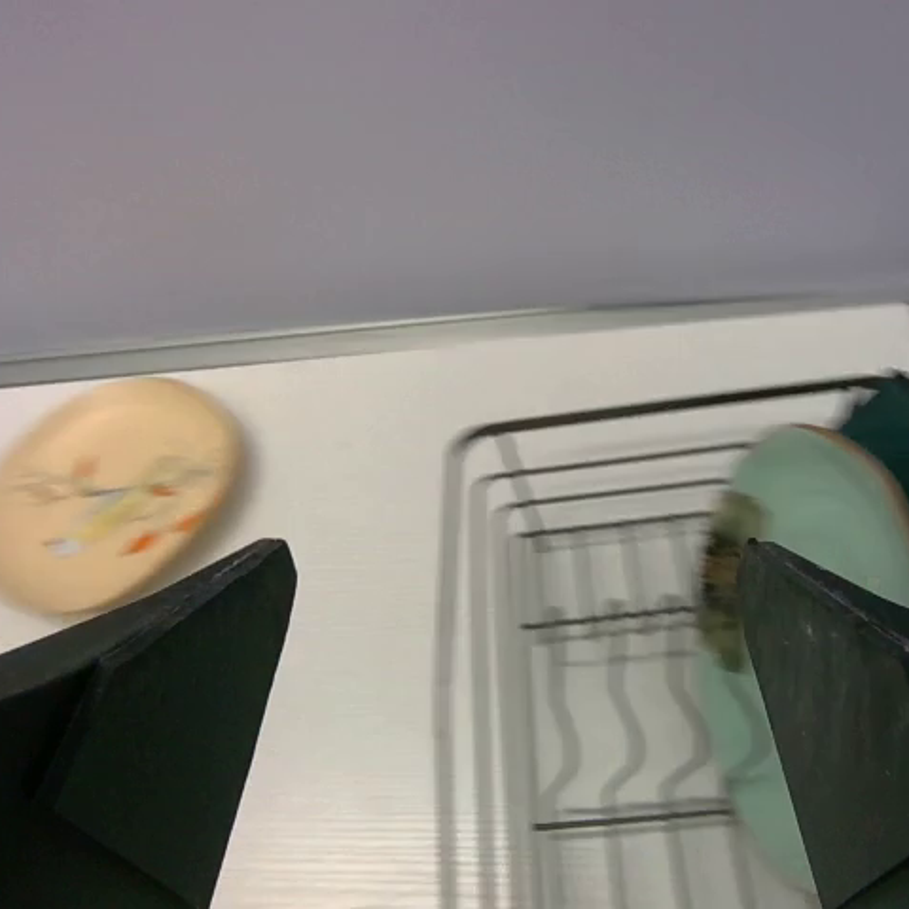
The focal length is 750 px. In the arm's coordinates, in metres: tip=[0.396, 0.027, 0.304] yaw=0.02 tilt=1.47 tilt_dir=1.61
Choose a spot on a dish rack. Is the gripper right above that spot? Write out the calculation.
Dish rack: at (582, 796)
Going straight down, the gripper lands at: (598, 815)
Offset right in the picture: about -0.008 m
Offset up in the picture: about 0.009 m
Picture right, in the arm's axes = (cos(yaw), sin(yaw)) = (cos(0.02), sin(0.02)) = (1.000, 0.020)
Picture up, in the arm's axes = (-sin(yaw), cos(yaw)) = (-0.020, 1.000)
Move = offset right * picture right + offset up * picture up = -0.008 * (1.000, 0.020) + 0.009 * (-0.020, 1.000) = (-0.008, 0.009) m
Target = tip + move = (0.396, 0.027) + (-0.008, 0.009) = (0.388, 0.036) m
Length of the move = sqrt((-0.008)^2 + 0.009^2) = 0.012 m
Lined up (within 0.02 m)? 0.012 < 0.02, so yes
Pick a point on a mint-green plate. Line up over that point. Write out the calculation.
Mint-green plate: at (830, 502)
Going straight down, the gripper lands at: (598, 815)
Offset right in the picture: about 0.109 m
Offset up in the picture: about 0.089 m
Picture right, in the arm's axes = (cos(yaw), sin(yaw)) = (cos(0.02), sin(0.02)) = (1.000, 0.020)
Picture up, in the arm's axes = (-sin(yaw), cos(yaw)) = (-0.020, 1.000)
Move = offset right * picture right + offset up * picture up = 0.109 * (1.000, 0.020) + 0.089 * (-0.020, 1.000) = (0.107, 0.091) m
Target = tip + move = (0.396, 0.027) + (0.107, 0.091) = (0.503, 0.118) m
Length of the move = sqrt(0.107^2 + 0.091^2) = 0.140 m
Lined up to begin with (within 0.02 m)? 0.140 >= 0.02, so no
